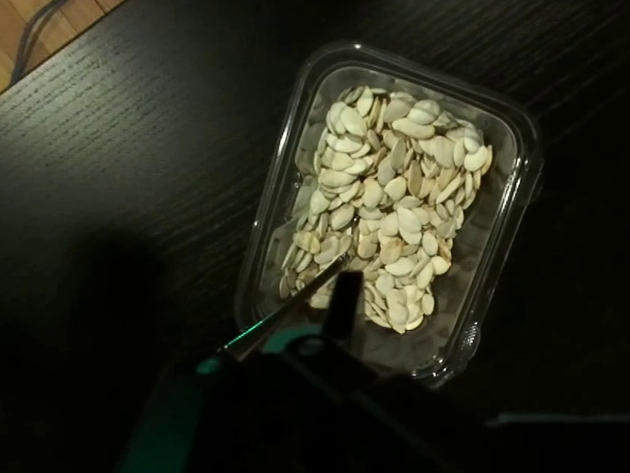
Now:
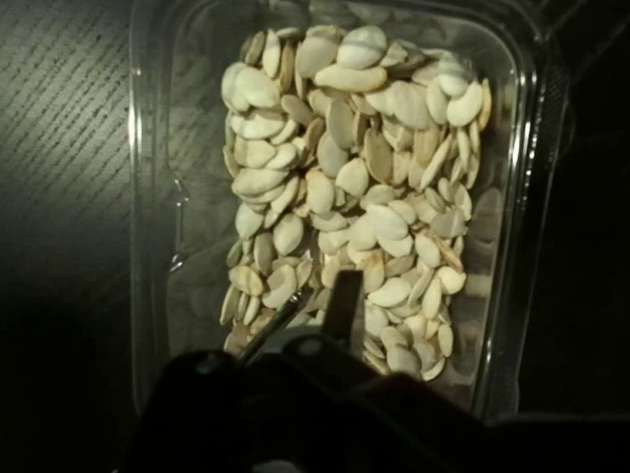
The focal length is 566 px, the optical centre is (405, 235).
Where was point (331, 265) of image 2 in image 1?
[364, 242]
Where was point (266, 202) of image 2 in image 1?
[337, 193]
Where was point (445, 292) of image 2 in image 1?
[434, 272]
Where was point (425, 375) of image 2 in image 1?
[408, 325]
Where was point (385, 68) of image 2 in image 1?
[434, 126]
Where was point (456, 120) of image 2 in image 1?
[469, 167]
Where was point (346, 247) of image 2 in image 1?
[377, 232]
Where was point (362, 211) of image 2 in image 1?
[392, 210]
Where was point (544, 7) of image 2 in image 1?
[531, 108]
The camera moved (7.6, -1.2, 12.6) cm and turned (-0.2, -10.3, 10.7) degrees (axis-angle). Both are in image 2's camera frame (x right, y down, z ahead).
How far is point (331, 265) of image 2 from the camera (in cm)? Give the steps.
Same point in image 1: (364, 242)
Lens distortion: small
Without the rotation = (364, 242) rotated by (0.2, 10.3, -10.7) degrees = (467, 238)
Disparity in x = 467 - 331 = 136 px
Pixels from centre = 467 - 405 = 62 px
Depth = (focal length · move right - pixels from centre · move ahead) / disparity = (566 · 7.6 - 62 · 12.6) / 136 = (4301.6 - 781.2) / 136 = 3520.4 / 136 = 25.9 cm
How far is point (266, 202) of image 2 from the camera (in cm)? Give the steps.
Same point in image 1: (337, 193)
Lens distortion: small
Without the rotation = (337, 193) rotated by (0.2, 10.3, -10.7) degrees = (432, 195)
Disparity in x = 432 - 266 = 166 px
Pixels from centre = 432 - 405 = 27 px
Depth = (focal length · move right - pixels from centre · move ahead) / disparity = (566 · 7.6 - 27 · 12.6) / 166 = (4301.6 - 340.2) / 166 = 3961.4 / 166 = 23.9 cm
